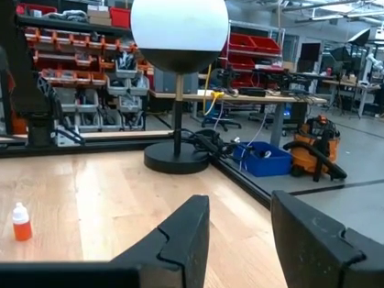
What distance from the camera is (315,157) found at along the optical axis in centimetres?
275.0

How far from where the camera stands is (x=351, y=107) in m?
5.12

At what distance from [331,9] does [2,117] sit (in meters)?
5.33

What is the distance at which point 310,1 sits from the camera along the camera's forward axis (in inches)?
202.60

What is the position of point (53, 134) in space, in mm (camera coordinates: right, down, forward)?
(-323, -22, 718)

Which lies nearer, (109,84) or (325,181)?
(109,84)

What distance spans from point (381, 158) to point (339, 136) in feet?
4.12

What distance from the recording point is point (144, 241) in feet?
0.22

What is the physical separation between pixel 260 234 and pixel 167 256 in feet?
1.35

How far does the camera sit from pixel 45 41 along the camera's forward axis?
222.0cm

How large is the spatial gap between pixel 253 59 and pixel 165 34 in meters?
3.69

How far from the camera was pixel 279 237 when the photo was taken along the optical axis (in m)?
0.09

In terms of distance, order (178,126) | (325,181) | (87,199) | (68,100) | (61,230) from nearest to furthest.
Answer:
(61,230), (87,199), (178,126), (68,100), (325,181)

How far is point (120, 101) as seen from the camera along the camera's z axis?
8.011 feet

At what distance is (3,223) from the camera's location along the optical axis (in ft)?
1.42

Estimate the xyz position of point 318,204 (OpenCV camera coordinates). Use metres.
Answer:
(1.021, 0.485, 2.311)

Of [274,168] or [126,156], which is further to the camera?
[274,168]

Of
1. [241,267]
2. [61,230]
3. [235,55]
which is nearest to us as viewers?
[241,267]

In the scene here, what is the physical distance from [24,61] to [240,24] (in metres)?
5.09

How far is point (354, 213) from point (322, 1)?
4381mm

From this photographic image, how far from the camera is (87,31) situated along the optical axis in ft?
7.67

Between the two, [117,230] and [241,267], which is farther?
[117,230]

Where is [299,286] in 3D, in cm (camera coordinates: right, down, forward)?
(3.0, 3.9, 7.9)
